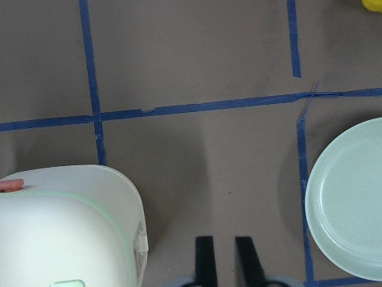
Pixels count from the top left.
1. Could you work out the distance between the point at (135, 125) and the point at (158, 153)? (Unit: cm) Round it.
Best guess: 4 centimetres.
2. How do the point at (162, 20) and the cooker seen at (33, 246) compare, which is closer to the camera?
The cooker seen at (33, 246) is closer to the camera.
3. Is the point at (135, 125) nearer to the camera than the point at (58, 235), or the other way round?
I'd say the point at (58, 235).
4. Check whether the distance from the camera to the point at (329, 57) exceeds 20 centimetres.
Yes.
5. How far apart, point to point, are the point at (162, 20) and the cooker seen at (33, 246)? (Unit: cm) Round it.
Just about 28 centimetres.
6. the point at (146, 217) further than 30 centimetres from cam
Yes.
